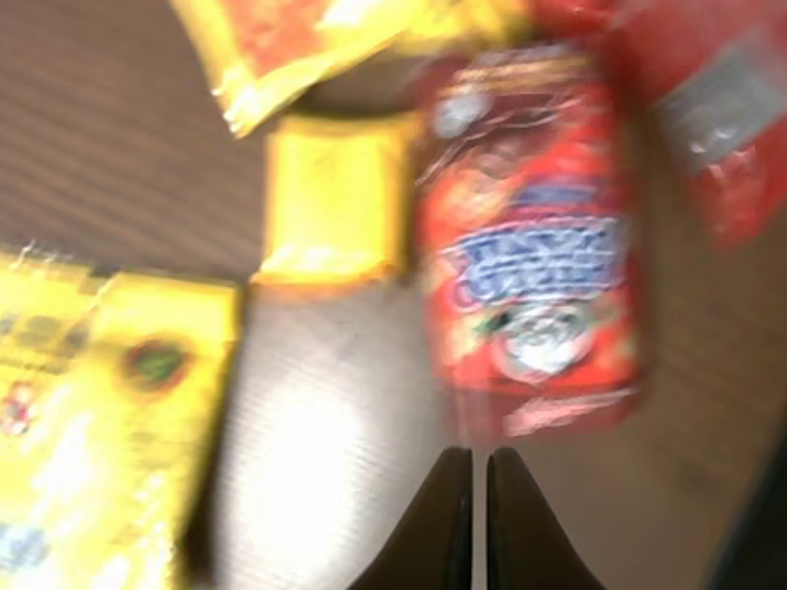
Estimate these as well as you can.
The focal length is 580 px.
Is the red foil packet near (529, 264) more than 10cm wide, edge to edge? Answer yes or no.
No
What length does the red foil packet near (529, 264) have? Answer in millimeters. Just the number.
138
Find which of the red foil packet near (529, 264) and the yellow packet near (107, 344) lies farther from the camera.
yellow packet
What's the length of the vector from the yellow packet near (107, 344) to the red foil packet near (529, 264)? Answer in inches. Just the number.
7.2
